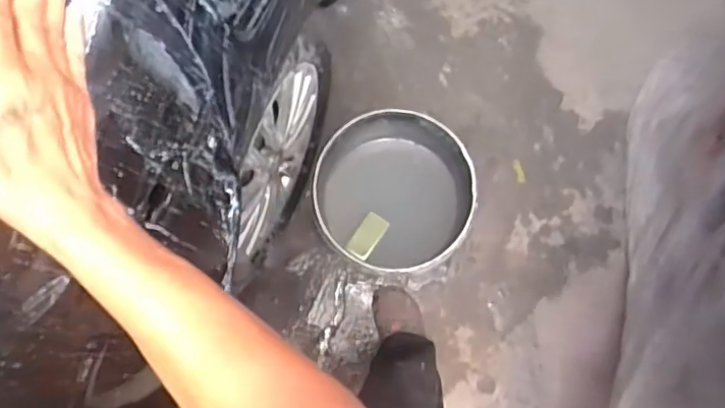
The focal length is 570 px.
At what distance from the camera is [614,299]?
1.306m

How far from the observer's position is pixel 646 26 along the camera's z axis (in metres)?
1.501

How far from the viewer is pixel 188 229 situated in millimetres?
579

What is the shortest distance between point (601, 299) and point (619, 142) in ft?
1.345

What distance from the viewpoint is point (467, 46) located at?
1.482 m

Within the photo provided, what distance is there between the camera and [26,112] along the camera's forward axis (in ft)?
1.107

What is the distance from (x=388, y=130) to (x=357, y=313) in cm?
45.1

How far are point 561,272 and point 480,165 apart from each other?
32.8 cm

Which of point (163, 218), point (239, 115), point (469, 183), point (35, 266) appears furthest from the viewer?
point (469, 183)

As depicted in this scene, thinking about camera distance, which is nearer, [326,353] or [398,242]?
[398,242]

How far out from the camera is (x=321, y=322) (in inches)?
53.18

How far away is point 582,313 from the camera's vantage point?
1.331 metres

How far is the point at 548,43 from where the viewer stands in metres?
1.618

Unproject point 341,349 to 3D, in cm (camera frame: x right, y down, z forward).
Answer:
(-4.8, 34.4, 133.5)

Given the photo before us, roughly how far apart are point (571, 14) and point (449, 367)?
100.3 centimetres

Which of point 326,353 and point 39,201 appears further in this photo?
point 326,353

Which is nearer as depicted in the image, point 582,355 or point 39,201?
point 39,201

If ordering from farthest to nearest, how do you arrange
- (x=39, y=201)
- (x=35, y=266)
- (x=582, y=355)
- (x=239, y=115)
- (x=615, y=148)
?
(x=615, y=148), (x=582, y=355), (x=239, y=115), (x=35, y=266), (x=39, y=201)

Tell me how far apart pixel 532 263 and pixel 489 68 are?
1.646 ft

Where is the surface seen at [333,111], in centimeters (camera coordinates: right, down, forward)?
(-7.4, -23.8, 150.2)

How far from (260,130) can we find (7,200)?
0.624m

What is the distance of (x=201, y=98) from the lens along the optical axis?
0.523 metres

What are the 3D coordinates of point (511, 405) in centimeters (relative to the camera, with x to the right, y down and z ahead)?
(34.7, 46.8, 130.3)
